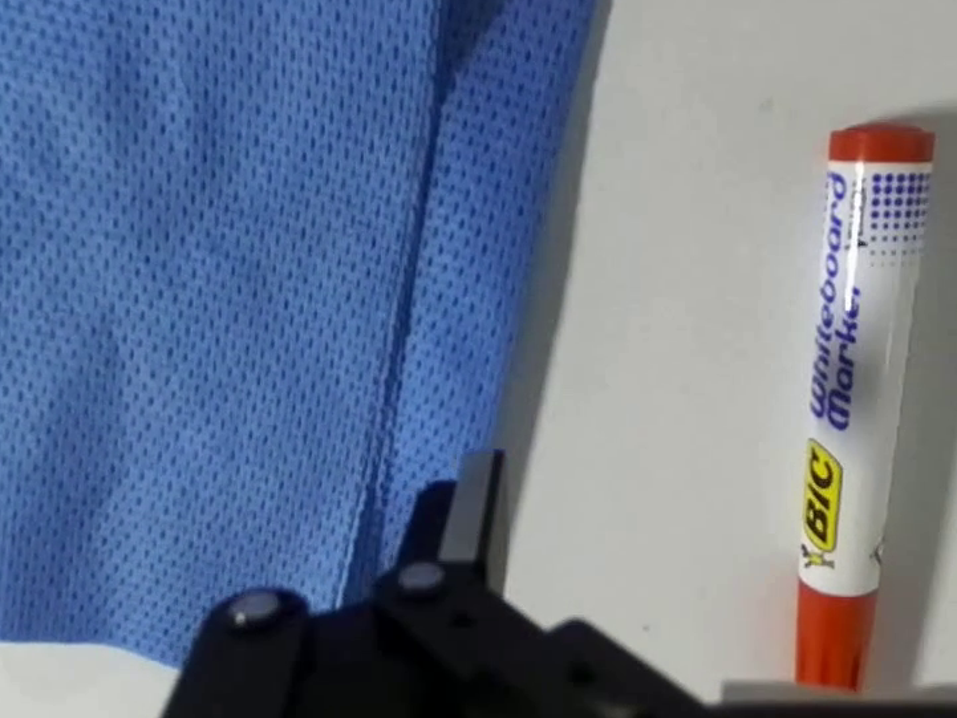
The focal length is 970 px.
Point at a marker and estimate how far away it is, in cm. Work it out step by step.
Pixel: (882, 153)
Edge pixels: (808, 398), (899, 410)
Span in pixels = sqrt((899 - 808)**2 + (410 - 398)**2) = 92 px
Actual span ~ 1.8 cm
Depth = focal length * actual span / span in pixels = 970 * 1.8 / 92 = 19.0 cm
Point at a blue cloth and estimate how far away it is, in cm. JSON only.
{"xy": [274, 73], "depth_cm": 20.8}
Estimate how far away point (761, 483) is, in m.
0.227
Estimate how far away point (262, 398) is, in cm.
23.3
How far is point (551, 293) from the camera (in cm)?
22.3
